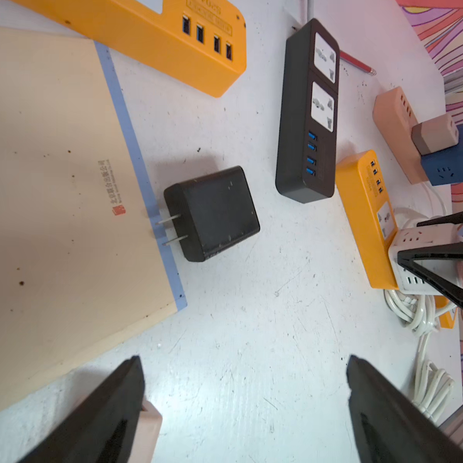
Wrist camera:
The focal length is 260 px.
Measured at the fingertips, my distance to the white cube plug is 26.9 cm.
Along the gripper's own axes, the pink charger near (151, 425) is offset from the fingertips by 4.7 cm to the left, 5.6 cm down and 1.3 cm forward.
Relative to the end effector, the black charger near (211, 213) falls on the left.
The remaining forward travel before the fingers are even with the black charger near (211, 213) is 8.8 cm.
